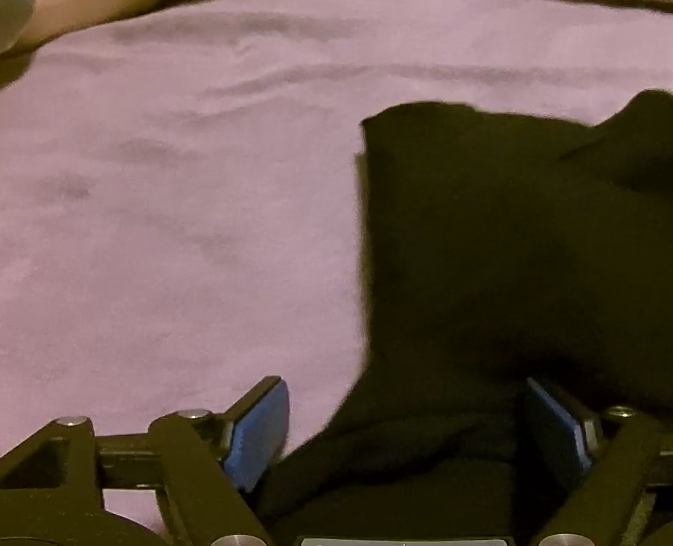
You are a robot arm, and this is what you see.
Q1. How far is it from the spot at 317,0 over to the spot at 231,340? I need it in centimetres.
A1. 31.8 centimetres

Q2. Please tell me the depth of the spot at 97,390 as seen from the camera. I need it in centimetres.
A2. 18.1 centimetres

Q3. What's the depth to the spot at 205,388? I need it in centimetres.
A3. 18.0 centimetres

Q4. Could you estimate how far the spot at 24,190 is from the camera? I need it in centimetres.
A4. 27.0 centimetres

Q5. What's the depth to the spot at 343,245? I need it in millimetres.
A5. 220 millimetres

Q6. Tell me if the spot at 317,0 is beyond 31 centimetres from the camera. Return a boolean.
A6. true

